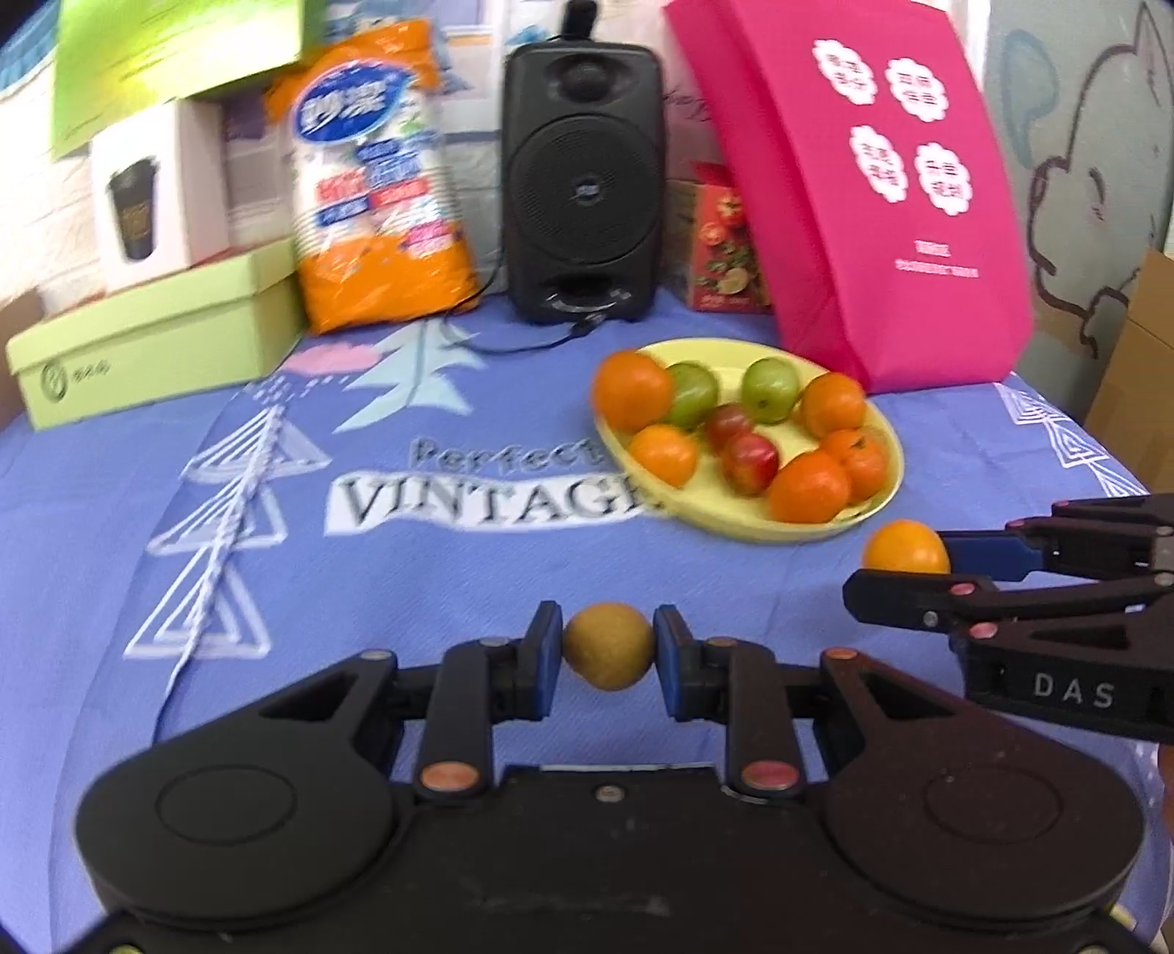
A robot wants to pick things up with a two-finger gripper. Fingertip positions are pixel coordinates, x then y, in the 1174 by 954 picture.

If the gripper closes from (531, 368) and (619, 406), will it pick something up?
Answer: No

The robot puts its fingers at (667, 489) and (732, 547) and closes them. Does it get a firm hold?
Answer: No

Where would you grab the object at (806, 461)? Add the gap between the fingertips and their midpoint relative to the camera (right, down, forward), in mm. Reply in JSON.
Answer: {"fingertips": [[676, 528], [703, 498]], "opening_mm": 27, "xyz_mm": [39, 13, 254]}

